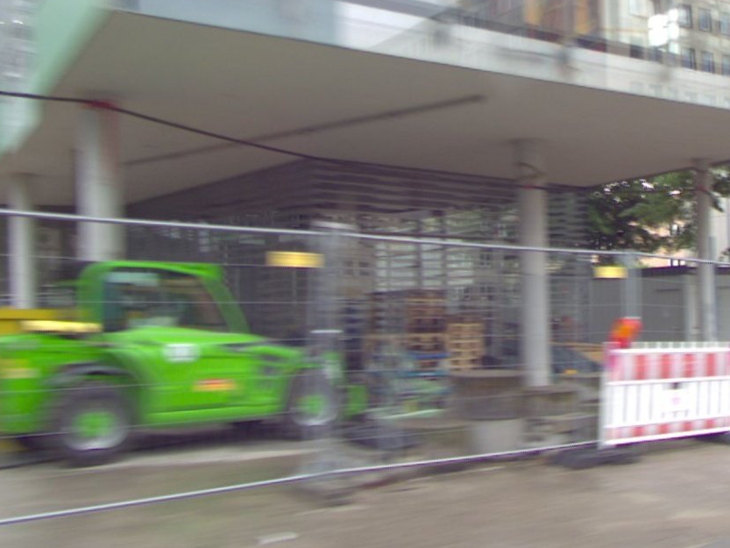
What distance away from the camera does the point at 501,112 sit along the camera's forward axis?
1330 centimetres

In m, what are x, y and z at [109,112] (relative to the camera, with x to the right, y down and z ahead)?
(-3.26, -2.02, 11.94)

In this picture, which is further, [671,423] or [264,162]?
[264,162]

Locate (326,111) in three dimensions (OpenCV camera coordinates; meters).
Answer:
(-0.54, -2.33, 13.27)

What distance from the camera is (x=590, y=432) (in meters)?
9.31

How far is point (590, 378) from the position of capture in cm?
946

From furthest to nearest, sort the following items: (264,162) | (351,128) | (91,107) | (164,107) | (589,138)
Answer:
(264,162), (589,138), (351,128), (164,107), (91,107)

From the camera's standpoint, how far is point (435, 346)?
49.0ft

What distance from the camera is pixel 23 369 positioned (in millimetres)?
8700

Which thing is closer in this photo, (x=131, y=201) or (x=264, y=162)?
(x=264, y=162)

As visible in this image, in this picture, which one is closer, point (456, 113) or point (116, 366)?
point (116, 366)

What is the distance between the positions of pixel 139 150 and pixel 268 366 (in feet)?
26.5

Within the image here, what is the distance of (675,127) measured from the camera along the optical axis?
1452 centimetres

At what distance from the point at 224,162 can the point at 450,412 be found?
10915 mm

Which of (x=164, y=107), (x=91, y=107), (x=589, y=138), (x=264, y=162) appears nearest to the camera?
(x=91, y=107)

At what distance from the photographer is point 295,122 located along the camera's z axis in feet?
45.8

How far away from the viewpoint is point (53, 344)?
8917 mm

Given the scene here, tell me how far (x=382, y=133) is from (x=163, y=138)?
3.73 meters

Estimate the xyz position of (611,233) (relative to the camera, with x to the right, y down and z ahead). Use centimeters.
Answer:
(792, -126, 2725)

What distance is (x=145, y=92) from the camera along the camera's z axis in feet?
39.9

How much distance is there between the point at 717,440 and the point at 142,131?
10067 mm

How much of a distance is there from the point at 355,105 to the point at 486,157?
5.40m

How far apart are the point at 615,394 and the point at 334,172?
1282 cm
